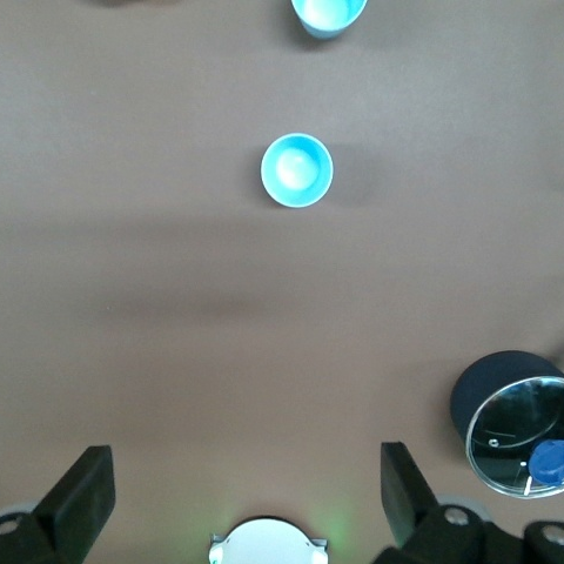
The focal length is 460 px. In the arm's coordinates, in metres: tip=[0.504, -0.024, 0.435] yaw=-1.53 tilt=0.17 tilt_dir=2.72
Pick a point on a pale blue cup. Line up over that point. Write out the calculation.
Pale blue cup: at (295, 165)
Spot straight below the gripper: (293, 238)
Offset right in the image ≈ 0.004 m
Offset up in the image ≈ 0.093 m
Image right, in the arm's axes = (cos(yaw), sin(yaw)) = (cos(-1.53), sin(-1.53)) = (0.041, -0.999)
Image up, in the arm's axes = (-sin(yaw), cos(yaw)) = (0.999, 0.041)
Move = offset right × image right + offset up × image up = 0.004 × (0.041, -0.999) + 0.093 × (0.999, 0.041) = (0.093, 0.000) m
New position = tip + move = (0.504, -0.024) + (0.093, 0.000) = (0.597, -0.024) m
Distance to move = √(0.093² + 0.000²) = 0.093 m
Lined up before moving (within 0.02 m)? 0.093 ≥ 0.02, so no
